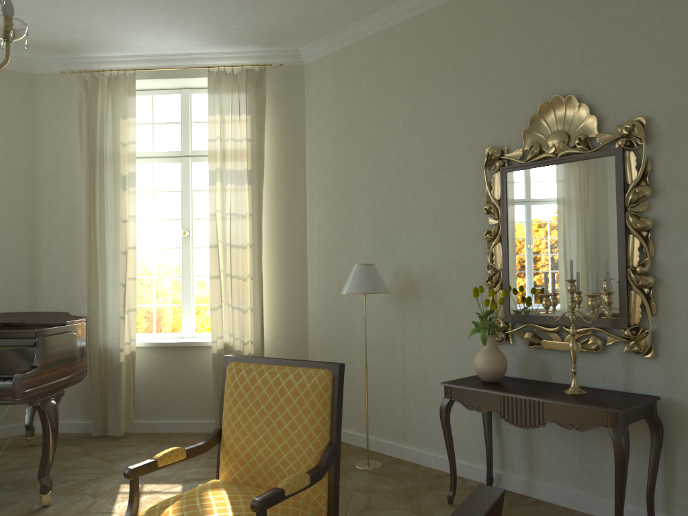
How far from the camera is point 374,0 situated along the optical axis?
15.2ft

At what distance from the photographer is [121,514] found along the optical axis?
12.2ft

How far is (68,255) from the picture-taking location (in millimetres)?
5777

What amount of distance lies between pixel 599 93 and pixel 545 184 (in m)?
0.62

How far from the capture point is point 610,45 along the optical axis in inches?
139

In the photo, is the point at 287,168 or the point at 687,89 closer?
the point at 687,89

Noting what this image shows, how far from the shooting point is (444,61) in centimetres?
446

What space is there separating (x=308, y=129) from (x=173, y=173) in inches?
58.9

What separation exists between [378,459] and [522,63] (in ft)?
10.3

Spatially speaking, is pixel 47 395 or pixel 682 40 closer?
pixel 682 40

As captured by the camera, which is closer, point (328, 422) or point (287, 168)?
point (328, 422)

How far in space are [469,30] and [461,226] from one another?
4.62ft

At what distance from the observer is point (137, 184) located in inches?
240

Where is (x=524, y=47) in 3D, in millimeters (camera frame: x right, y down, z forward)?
(1201, -1402, 3966)

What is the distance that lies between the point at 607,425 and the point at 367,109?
3.16m

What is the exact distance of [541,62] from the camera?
3874 millimetres

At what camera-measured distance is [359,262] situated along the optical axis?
16.8 ft

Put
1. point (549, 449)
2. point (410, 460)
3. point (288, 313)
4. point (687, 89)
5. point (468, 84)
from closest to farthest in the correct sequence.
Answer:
point (687, 89)
point (549, 449)
point (468, 84)
point (410, 460)
point (288, 313)

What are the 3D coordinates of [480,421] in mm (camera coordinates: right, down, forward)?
(964, 1153, 4200)

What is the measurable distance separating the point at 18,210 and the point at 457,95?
4.25 meters

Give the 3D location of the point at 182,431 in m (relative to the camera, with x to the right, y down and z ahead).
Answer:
(-1.53, 1.65, 5.65)

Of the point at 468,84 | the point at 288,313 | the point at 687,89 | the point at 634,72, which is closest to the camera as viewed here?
the point at 687,89

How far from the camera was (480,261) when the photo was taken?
4215 mm
